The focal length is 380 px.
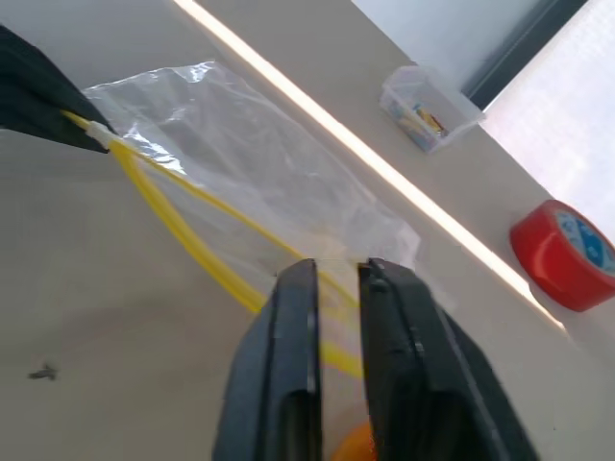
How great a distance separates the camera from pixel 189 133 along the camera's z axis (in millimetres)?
244

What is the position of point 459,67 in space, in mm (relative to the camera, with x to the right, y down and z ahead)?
(354, -367, 842)

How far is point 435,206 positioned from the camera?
38.6 centimetres

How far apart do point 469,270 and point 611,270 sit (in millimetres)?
169

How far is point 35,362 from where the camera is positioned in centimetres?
15.5

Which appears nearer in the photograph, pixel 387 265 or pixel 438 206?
pixel 387 265

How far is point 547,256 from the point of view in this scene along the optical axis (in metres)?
0.376

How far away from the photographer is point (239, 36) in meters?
0.413

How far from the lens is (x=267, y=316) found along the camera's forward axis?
2.80 inches

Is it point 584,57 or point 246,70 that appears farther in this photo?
point 584,57

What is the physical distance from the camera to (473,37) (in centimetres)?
81.1

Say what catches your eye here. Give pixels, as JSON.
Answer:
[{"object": "orange snack", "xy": [352, 446]}]

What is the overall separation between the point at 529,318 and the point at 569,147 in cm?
57.8

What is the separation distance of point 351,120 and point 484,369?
378 millimetres

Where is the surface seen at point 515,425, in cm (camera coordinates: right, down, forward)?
(3.3, 3.0, 5.8)

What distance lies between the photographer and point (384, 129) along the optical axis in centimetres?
43.5

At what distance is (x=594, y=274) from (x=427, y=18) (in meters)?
0.720

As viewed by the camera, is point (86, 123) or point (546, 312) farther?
point (546, 312)
